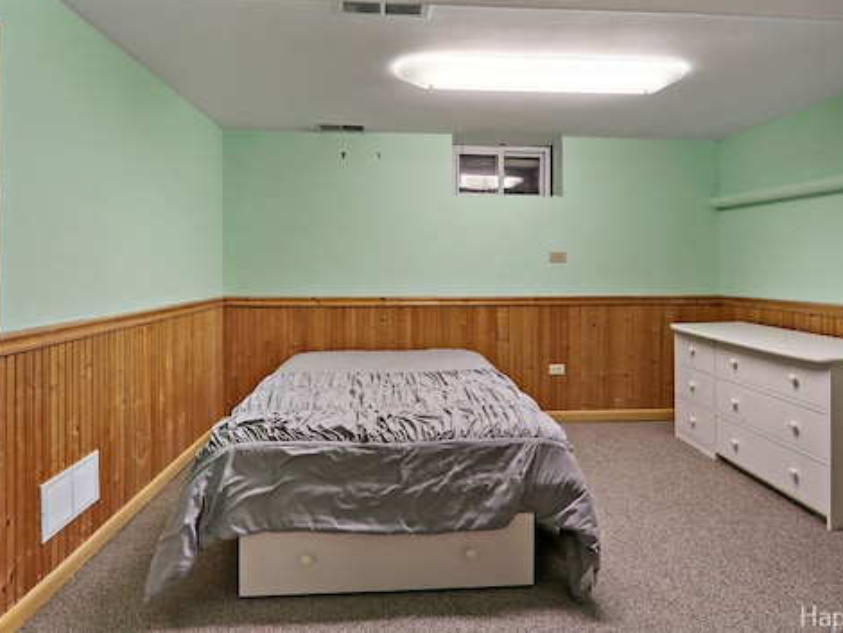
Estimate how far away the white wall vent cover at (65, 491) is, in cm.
210.2
